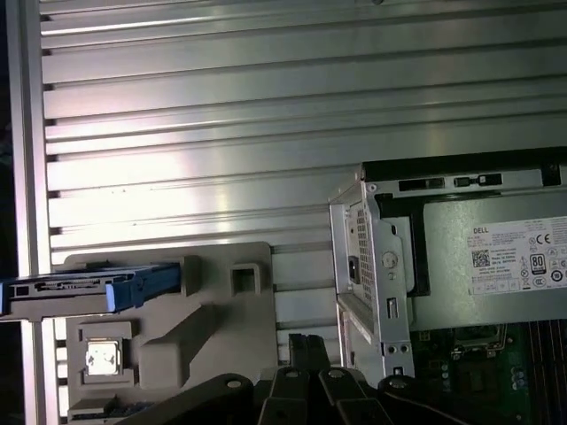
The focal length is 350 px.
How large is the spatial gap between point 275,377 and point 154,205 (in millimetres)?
302

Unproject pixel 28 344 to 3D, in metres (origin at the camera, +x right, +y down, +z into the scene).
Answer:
(-0.269, 0.135, 0.366)

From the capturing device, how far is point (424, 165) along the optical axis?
0.666ft

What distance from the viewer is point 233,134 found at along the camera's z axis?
1.235 ft

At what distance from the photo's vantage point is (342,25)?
0.382m

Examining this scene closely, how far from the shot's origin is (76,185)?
37.5cm

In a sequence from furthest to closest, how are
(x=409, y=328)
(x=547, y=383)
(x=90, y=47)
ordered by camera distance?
(x=90, y=47), (x=547, y=383), (x=409, y=328)

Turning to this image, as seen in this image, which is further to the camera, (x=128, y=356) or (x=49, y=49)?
(x=49, y=49)

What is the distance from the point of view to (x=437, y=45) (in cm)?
37.9

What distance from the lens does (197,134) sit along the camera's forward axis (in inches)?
14.84

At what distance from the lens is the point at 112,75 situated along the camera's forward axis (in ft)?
1.251

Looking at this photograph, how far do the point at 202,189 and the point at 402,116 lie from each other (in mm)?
229

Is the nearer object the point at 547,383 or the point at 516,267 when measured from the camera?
the point at 516,267

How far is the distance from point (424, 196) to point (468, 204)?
30 mm

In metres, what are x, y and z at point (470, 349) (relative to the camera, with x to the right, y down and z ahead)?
(0.184, 0.130, 0.340)

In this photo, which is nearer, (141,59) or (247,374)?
(247,374)

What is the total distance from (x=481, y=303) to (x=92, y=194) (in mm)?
373

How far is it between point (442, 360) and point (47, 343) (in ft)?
1.335

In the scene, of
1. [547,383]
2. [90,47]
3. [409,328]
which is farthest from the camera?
[90,47]

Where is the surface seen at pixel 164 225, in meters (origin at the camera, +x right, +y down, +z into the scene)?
(-0.127, 0.009, 0.372)

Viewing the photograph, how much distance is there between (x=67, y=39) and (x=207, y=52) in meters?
0.157

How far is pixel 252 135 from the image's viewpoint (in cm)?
37.6

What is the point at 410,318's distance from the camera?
20.8cm
